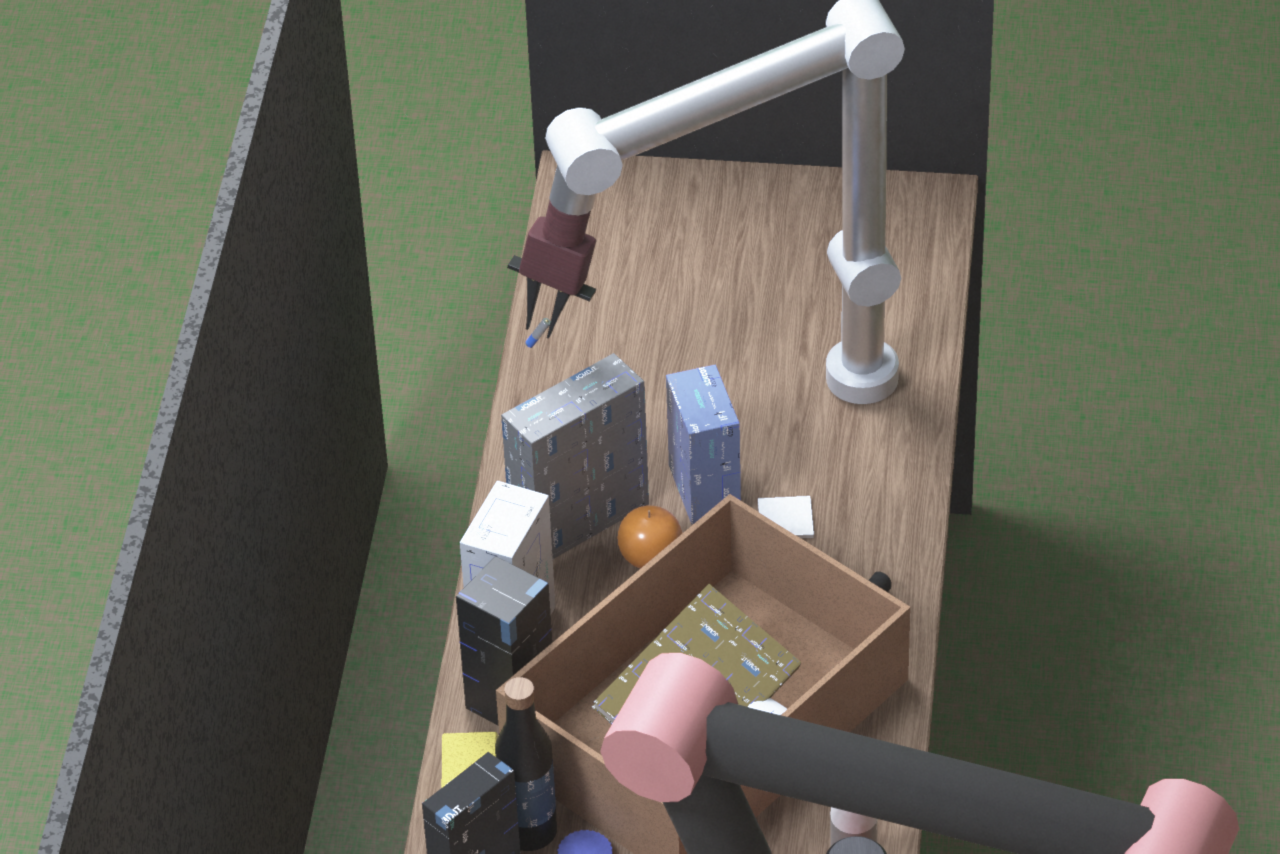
Please report the distance between the lens and the tile located at (789,514). Use a full sentence. The camera depth at the tile located at (789,514) is 15.7 ft.
How far is the box located at (702,440) from where the picture was taken? Use a full sentence. The estimated depth of the box located at (702,440) from the camera is 15.4 ft.
What's the difference between how far the spot at pixel (1094,365) is and how far the spot at pixel (651,730) is from the camera? Use a full sentence. How much farther the spot at pixel (1094,365) is than the spot at pixel (651,730) from the camera: 6.1 ft.
